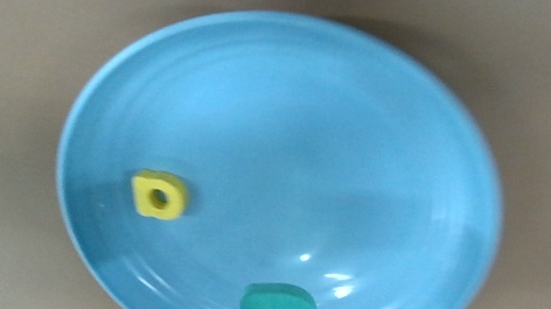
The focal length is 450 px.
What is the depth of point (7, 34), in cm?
19.2
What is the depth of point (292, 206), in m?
0.219
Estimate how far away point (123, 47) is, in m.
0.189
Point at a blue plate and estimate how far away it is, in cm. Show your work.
Pixel: (336, 170)
Edges: (58, 153), (499, 228)
Size in the image = √((499 - 58)² + (228 - 153)²) = 447 px
Physical size ≈ 19.0 cm
Distance from the camera = focal length × physical size / size in the image = 450 × 19.0 / 447 = 19.1 cm
